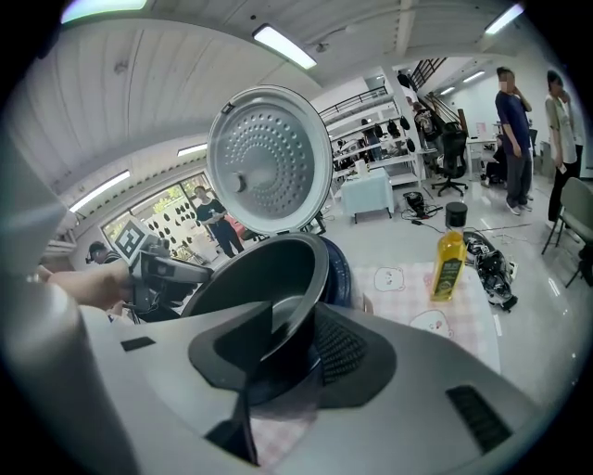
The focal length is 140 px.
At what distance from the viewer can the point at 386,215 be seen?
184.7 cm

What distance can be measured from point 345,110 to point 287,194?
132.25 inches

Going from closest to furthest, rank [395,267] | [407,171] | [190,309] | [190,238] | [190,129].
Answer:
1. [190,309]
2. [395,267]
3. [190,129]
4. [407,171]
5. [190,238]

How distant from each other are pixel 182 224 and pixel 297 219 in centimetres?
460.9

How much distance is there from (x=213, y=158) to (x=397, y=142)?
3423 millimetres

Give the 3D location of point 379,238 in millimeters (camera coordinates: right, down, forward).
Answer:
(1019, 44, 1545)

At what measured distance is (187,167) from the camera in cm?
327.6

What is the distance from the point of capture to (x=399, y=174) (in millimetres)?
2601

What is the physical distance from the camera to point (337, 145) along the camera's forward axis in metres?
2.862

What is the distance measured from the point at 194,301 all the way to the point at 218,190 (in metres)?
0.238

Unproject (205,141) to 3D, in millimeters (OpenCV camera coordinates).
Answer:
(-2074, -2165, 2543)

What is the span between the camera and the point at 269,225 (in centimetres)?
28.8

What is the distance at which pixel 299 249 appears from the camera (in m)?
0.178

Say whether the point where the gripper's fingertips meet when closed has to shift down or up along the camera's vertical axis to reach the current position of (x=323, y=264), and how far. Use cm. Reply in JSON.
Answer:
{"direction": "up", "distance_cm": 2.5}

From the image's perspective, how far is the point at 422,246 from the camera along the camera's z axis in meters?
1.132

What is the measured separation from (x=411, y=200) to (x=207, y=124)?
12.931 feet

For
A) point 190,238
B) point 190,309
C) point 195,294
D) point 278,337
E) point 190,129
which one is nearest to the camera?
point 278,337

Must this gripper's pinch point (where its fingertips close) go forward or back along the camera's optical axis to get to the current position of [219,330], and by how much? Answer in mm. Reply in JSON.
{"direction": "back", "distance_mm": 50}

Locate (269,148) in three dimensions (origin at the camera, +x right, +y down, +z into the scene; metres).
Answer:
(-0.043, -0.145, 0.211)

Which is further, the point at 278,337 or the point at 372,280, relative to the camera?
the point at 372,280

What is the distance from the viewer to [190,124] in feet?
5.995

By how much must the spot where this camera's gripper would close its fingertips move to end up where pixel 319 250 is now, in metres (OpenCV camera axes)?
(0.033, -0.037, 0.041)

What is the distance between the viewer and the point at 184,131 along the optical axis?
182.4 cm

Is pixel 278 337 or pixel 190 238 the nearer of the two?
pixel 278 337

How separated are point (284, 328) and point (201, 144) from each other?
3519 mm

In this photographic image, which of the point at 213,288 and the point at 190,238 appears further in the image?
the point at 190,238

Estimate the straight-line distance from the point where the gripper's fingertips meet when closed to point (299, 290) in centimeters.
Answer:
10.7
